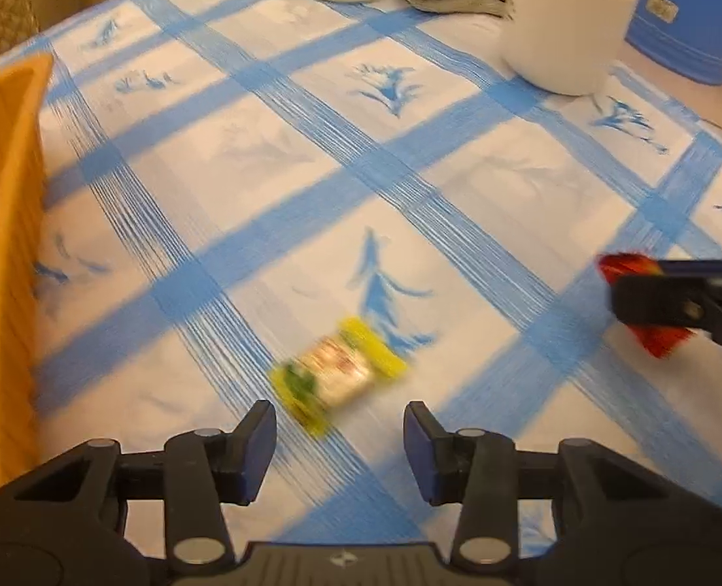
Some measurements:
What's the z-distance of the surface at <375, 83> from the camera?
Its depth is about 11.2 in.

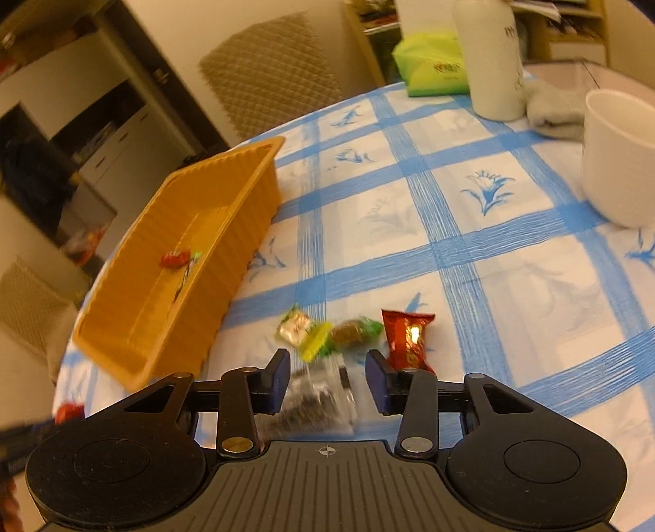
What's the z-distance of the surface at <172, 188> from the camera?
Its depth is about 14.9 in.

